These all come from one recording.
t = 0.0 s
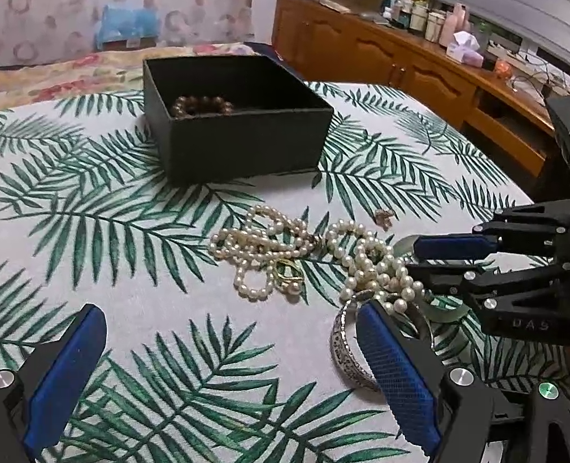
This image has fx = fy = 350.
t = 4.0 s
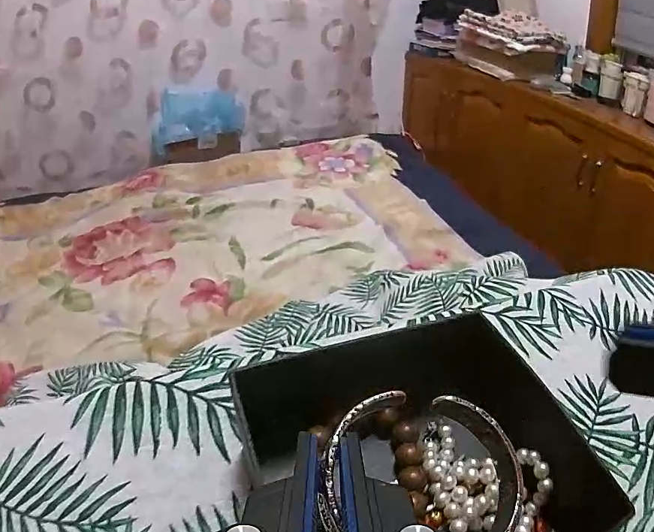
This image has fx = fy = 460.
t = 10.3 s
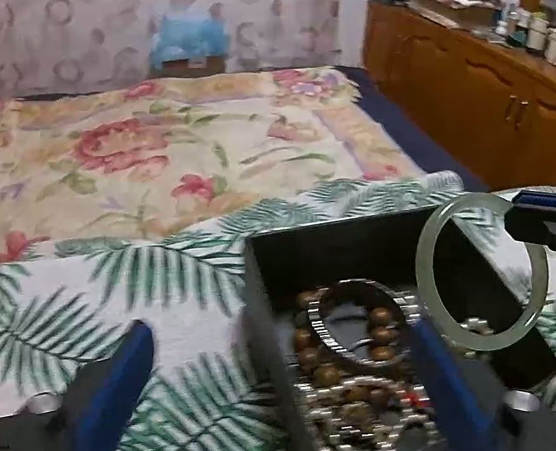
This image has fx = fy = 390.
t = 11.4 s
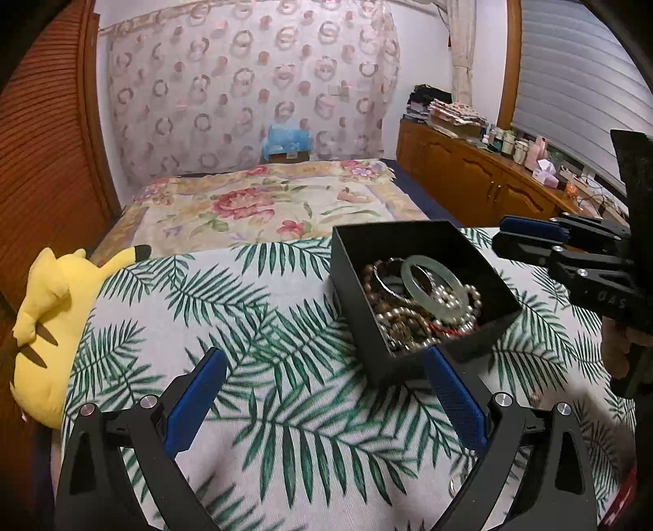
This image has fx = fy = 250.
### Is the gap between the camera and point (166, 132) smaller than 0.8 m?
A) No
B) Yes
A

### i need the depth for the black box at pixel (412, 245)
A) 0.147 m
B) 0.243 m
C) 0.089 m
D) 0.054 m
B

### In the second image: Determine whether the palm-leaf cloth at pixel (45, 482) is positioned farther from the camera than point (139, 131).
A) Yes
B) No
B

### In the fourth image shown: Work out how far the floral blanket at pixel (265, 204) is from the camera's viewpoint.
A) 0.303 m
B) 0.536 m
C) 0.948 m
C

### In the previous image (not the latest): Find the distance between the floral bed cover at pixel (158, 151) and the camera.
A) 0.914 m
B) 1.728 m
A

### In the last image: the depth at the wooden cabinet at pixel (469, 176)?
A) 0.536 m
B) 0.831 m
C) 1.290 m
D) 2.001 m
C

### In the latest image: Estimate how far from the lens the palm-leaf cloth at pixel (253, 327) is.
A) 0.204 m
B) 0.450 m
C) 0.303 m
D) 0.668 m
A

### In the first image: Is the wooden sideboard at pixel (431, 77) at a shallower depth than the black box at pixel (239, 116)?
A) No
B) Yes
A

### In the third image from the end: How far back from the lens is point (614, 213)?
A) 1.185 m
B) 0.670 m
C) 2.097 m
A

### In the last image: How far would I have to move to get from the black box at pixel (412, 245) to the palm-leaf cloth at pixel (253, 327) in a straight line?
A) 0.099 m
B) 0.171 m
B

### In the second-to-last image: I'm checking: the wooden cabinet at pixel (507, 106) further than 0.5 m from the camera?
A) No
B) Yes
B

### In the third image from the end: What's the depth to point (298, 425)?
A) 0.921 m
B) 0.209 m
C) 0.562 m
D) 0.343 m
B

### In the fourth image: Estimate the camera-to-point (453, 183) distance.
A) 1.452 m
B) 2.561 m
A

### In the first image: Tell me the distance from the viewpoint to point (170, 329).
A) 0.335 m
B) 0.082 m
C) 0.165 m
C

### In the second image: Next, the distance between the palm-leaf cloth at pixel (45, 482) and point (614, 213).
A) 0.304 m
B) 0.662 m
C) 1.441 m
C

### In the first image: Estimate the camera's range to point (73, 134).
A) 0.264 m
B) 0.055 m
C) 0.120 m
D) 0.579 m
A

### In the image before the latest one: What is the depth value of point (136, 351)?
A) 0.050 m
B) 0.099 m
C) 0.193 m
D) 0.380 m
B

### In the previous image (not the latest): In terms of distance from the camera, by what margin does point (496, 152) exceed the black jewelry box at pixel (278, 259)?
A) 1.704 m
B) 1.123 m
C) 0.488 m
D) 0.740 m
B

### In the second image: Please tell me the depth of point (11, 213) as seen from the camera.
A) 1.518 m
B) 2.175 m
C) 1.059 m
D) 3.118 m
C

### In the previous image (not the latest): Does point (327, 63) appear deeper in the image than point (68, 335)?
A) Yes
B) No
A

